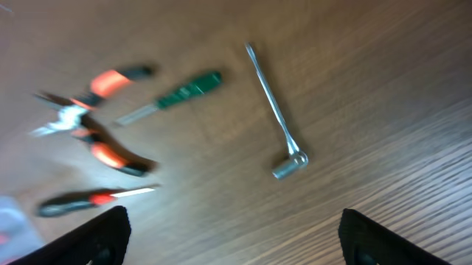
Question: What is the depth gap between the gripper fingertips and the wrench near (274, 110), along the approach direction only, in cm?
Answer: 15.2

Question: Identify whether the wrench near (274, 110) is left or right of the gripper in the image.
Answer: right

